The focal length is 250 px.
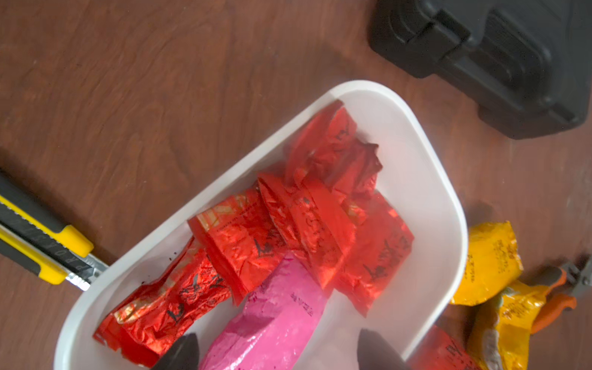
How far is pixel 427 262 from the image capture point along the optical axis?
0.685ft

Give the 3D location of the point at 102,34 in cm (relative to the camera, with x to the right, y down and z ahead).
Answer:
(-13.3, -9.7, 16.9)

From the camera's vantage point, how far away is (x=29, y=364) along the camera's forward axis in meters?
0.14

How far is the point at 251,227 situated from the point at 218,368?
0.278ft

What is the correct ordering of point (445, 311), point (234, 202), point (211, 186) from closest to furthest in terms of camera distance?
point (211, 186)
point (234, 202)
point (445, 311)

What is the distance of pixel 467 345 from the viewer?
27.9 centimetres

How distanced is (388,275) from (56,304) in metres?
0.23

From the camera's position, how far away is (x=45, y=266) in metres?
0.14

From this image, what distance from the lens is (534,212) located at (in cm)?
34.4

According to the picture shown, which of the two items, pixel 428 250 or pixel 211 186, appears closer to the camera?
pixel 211 186

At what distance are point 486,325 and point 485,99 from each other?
0.21m

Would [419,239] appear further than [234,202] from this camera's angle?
Yes

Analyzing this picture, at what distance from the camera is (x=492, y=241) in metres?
0.26

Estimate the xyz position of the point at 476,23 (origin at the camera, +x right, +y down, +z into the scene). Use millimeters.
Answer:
(142, -120, 214)

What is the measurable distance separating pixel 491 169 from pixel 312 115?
278 millimetres

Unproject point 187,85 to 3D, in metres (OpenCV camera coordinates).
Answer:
(-0.083, -0.070, 0.188)

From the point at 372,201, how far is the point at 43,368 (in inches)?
9.95

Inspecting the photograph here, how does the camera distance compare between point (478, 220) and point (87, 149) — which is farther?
point (478, 220)

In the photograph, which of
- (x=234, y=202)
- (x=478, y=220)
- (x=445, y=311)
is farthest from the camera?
(x=478, y=220)

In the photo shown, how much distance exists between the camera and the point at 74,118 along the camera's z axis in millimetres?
160

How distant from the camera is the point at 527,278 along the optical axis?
0.33 metres

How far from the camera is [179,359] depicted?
0.238 feet

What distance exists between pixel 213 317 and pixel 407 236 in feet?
0.55
